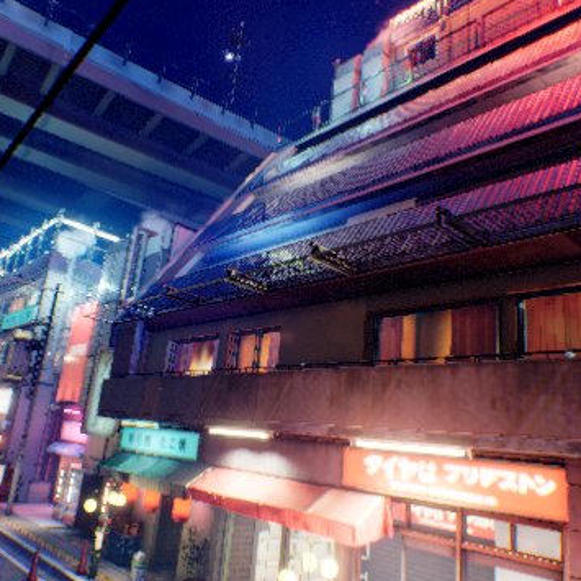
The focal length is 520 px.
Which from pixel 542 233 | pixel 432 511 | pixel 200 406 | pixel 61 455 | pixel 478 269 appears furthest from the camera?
pixel 61 455

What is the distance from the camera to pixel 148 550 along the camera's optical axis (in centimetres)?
1546

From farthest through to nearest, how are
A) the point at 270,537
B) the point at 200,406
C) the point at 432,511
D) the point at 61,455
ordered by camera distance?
the point at 61,455
the point at 432,511
the point at 270,537
the point at 200,406

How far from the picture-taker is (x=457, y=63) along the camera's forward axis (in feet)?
59.7

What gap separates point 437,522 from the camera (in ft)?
50.2

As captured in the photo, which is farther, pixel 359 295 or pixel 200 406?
pixel 200 406

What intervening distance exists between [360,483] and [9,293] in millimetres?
29304

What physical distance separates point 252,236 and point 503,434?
35.4 feet

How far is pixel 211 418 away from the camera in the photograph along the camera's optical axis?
1219cm

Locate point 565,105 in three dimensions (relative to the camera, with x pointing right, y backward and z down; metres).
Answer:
(5.30, -10.81, -3.60)

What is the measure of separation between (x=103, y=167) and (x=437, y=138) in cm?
3359

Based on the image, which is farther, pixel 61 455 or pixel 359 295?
pixel 61 455

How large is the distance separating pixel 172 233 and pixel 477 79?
494 inches

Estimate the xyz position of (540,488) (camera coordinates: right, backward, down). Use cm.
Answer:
(361, -795, 290)

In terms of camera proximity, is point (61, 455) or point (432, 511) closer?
point (432, 511)

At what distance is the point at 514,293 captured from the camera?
953 centimetres

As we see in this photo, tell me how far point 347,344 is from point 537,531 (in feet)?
17.1

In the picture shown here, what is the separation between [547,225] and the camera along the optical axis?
807 cm

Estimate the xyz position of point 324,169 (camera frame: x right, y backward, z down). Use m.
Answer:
(1.14, -18.98, -4.31)

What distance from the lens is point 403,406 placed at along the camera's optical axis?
873 cm

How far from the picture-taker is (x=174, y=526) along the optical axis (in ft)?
55.3

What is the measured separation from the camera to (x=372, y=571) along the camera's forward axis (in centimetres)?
1630

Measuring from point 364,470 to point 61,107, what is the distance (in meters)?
33.0
